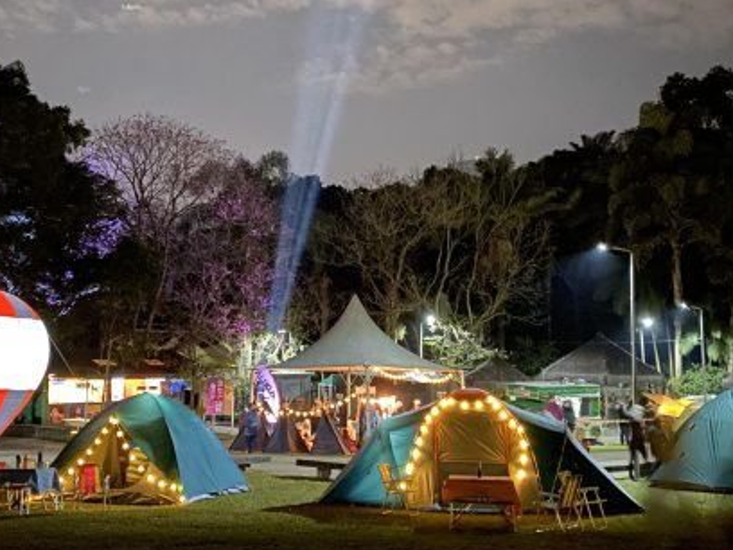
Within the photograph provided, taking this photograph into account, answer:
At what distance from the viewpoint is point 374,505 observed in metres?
16.9

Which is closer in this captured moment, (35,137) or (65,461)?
(65,461)

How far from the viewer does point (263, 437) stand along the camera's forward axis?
29.7m

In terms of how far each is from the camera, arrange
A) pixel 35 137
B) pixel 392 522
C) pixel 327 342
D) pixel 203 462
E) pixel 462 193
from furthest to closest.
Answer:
1. pixel 462 193
2. pixel 35 137
3. pixel 327 342
4. pixel 203 462
5. pixel 392 522

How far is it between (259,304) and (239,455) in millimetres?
16843

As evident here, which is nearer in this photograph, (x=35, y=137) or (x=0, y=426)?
(x=0, y=426)

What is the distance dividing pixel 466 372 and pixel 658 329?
1102 inches

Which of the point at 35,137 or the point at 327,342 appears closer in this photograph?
the point at 327,342

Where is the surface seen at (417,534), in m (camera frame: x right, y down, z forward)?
(0.63, 3.31, 13.90)

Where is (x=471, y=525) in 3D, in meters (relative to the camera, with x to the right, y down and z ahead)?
(1.42, 3.44, 15.04)

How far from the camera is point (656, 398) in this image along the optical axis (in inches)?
1383

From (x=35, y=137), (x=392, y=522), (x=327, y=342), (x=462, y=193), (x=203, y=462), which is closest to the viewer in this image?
(x=392, y=522)

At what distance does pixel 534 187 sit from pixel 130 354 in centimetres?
2033

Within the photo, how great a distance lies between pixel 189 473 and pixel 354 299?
12041 millimetres

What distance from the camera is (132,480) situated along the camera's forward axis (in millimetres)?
17638

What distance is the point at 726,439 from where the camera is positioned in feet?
64.9

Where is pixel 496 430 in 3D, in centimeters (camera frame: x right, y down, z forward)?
(204, 245, 1723)

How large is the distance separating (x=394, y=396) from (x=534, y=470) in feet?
63.5

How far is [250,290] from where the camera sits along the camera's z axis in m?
44.1

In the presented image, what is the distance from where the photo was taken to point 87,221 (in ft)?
135

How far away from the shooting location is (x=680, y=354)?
53495 mm

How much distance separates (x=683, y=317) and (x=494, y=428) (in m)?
42.0

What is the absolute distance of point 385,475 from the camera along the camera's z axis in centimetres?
1619
